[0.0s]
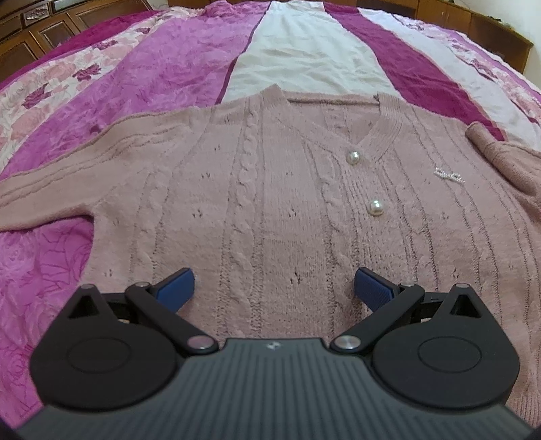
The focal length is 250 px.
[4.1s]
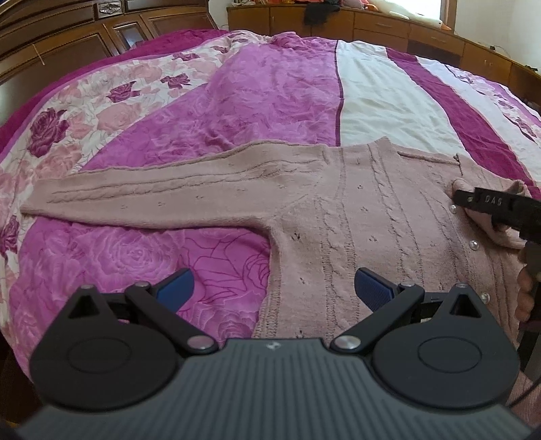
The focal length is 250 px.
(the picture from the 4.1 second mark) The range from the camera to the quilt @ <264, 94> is 524 millimetres.
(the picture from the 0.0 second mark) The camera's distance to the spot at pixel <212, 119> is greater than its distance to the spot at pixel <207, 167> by 66 millimetres.
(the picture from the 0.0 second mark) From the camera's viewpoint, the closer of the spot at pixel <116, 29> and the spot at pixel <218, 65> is the spot at pixel <218, 65>.
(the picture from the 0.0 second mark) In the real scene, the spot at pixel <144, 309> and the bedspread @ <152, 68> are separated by 520 millimetres, point to point.
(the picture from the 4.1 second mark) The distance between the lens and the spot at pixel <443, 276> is 206 millimetres.
